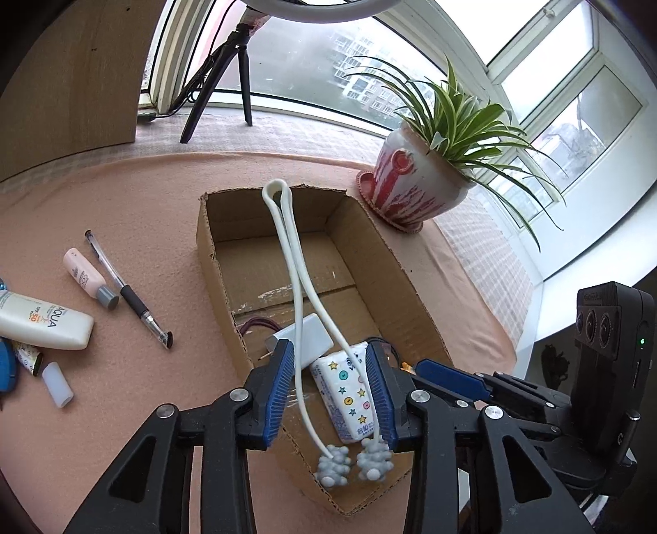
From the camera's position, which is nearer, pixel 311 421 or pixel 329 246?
pixel 311 421

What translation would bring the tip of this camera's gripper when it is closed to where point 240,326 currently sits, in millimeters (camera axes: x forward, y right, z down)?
(70, -75, 4)

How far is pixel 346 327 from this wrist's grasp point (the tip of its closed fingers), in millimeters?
127

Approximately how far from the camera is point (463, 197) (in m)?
0.346

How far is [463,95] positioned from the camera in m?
0.235

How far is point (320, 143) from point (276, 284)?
0.363 m

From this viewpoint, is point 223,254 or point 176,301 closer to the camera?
point 176,301

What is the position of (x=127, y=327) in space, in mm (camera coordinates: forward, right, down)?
(152, -162, 38)

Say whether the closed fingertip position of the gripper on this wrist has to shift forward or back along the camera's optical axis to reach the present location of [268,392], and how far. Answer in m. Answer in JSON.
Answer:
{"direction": "back", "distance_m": 0.051}

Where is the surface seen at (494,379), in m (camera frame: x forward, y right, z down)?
(0.148, 0.121, 0.073)

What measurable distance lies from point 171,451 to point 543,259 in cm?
177.9

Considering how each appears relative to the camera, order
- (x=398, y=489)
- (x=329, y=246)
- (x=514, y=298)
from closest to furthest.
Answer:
(x=398, y=489), (x=329, y=246), (x=514, y=298)

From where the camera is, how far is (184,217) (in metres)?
0.228

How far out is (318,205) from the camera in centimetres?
26.9

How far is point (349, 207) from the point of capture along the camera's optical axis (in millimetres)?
279

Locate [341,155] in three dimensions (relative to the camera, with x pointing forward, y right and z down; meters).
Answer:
(0.476, 0.023, -0.256)

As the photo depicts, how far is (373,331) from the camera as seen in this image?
0.269 m

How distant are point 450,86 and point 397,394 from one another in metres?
0.362

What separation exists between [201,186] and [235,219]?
0.093 meters

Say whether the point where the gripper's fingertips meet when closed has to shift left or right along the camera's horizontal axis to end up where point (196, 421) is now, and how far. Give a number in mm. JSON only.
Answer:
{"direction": "left", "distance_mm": 43}

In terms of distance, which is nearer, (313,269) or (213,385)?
(213,385)

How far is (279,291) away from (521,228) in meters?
1.634

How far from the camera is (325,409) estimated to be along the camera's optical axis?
0.196 meters

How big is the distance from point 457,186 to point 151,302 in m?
0.395

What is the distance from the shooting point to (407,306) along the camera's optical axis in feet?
0.812

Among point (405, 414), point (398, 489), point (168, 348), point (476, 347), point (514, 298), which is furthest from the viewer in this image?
point (514, 298)

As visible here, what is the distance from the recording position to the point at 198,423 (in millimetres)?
64
